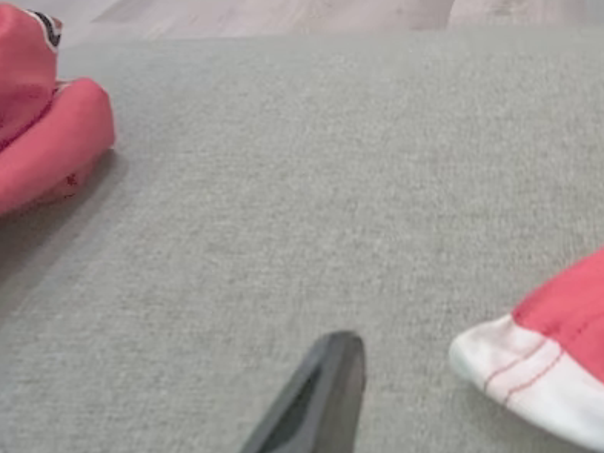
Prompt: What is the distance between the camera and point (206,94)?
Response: About 13.0 in

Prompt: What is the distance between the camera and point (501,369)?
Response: About 6.0 in

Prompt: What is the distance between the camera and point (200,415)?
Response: About 6.9 in

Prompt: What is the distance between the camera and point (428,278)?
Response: About 7.7 in

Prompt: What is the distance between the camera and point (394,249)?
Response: About 8.2 in

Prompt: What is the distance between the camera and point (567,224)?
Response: About 7.9 in

